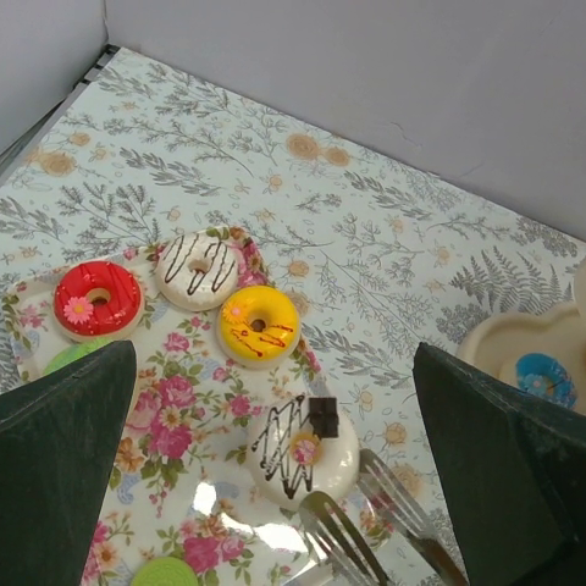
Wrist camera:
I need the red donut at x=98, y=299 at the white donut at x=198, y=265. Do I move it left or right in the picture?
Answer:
right
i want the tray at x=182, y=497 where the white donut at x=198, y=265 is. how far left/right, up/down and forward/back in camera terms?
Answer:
right: 0.1 cm; up: 17.0 cm; forward: 6.6 cm
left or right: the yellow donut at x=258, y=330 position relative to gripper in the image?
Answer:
left
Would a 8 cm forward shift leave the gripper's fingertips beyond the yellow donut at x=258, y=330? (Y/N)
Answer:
N
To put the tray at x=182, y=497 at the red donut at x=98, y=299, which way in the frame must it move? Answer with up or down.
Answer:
up
